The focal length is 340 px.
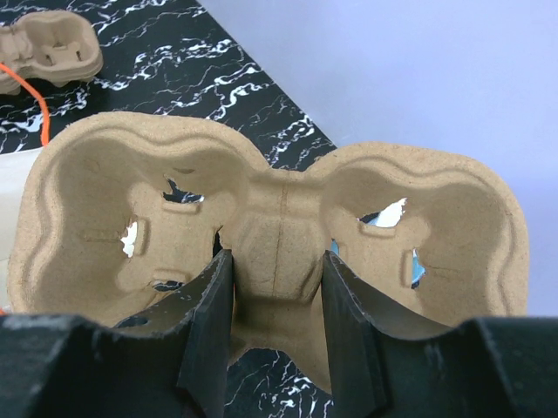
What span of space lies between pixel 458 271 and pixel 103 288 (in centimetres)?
16.8

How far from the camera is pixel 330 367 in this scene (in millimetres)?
108

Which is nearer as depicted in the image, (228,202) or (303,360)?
(303,360)

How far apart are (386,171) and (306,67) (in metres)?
0.555

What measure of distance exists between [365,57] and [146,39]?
1.373ft

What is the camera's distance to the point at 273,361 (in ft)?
1.767

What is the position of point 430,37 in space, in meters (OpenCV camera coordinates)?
(0.200, -0.237, 0.457)

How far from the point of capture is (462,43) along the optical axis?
1.430 feet

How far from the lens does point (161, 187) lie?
0.574ft

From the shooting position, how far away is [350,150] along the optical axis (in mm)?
143

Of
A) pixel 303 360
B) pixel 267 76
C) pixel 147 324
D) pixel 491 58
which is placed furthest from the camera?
pixel 267 76

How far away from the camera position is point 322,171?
0.141m

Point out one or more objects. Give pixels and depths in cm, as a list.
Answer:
- pulp cup carrier (279, 210): 14.0 cm

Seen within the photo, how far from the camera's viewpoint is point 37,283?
134mm

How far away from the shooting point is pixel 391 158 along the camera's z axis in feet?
0.469

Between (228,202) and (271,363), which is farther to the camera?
(271,363)

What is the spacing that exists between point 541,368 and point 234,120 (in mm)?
665

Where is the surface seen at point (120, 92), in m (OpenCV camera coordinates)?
(-0.286, -0.213, 0.600)
